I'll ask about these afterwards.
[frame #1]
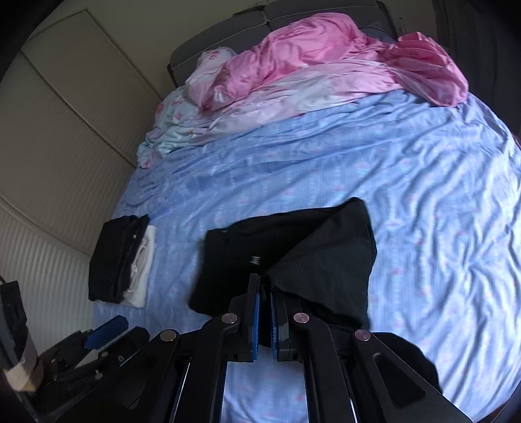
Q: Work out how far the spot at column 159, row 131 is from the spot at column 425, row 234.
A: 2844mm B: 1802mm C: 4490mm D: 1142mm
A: D
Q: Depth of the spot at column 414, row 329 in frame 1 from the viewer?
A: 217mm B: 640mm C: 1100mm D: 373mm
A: A
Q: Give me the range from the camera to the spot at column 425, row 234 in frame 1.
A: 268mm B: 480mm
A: A
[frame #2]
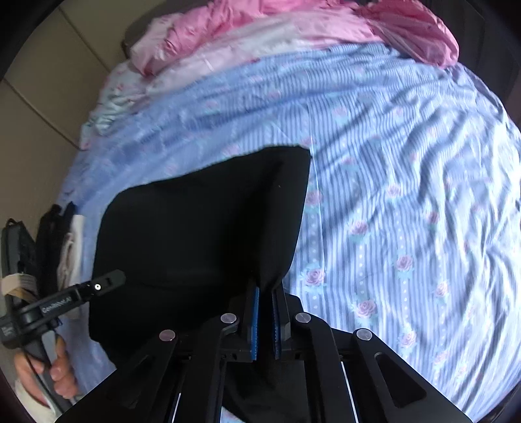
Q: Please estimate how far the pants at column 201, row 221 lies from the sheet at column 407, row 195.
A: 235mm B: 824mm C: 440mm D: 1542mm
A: A
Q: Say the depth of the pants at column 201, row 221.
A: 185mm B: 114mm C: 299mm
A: A
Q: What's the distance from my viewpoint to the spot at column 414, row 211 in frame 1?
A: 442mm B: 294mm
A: B
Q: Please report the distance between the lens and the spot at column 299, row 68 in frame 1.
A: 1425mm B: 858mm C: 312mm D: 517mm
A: D
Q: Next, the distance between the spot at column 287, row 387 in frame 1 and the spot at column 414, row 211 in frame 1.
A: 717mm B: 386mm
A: B
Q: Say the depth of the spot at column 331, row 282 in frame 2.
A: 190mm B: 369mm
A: A
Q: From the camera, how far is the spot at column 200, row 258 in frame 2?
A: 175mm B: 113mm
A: A
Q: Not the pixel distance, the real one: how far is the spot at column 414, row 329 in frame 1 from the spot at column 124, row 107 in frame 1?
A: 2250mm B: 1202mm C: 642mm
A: A
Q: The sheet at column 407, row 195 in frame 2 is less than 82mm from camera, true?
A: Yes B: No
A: B
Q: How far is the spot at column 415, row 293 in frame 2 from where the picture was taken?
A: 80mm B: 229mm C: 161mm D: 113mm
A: C
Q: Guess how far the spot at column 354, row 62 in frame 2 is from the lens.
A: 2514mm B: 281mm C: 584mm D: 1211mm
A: B
